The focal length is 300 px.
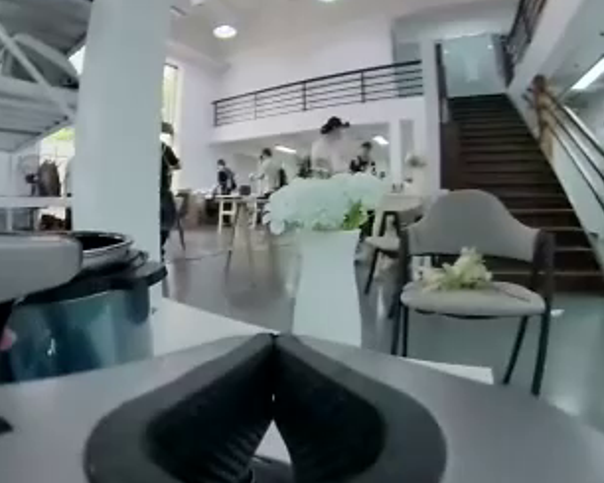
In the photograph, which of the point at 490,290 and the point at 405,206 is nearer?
the point at 490,290

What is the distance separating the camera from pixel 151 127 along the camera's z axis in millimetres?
933

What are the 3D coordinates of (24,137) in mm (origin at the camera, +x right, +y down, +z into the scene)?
(-1798, -614, 1389)

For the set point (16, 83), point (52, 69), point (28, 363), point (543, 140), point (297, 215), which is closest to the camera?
point (28, 363)

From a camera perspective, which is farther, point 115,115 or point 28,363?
point 115,115

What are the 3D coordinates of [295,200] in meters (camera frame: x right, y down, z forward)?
(-0.008, -0.047, 0.340)

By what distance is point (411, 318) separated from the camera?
184.8cm

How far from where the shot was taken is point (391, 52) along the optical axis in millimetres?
5282

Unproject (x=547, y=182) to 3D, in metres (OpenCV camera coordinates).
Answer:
(2.842, -0.575, 2.888)

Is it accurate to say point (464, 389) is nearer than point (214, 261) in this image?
Yes

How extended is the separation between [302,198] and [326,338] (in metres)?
0.175

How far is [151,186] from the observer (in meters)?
0.973

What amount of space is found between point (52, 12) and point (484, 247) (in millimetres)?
2077

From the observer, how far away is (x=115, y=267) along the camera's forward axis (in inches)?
11.34

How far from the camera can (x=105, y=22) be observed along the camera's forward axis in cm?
73.2

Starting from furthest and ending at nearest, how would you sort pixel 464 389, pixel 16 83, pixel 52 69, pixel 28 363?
pixel 52 69
pixel 16 83
pixel 28 363
pixel 464 389

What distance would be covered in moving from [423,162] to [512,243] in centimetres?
155.6

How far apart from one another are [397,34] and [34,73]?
6.616 m

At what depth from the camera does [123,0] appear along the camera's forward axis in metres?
0.722

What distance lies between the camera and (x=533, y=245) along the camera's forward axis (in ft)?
3.006

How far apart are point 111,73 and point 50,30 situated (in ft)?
2.554

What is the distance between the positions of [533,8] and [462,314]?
4.664 metres

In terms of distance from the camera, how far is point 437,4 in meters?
4.626
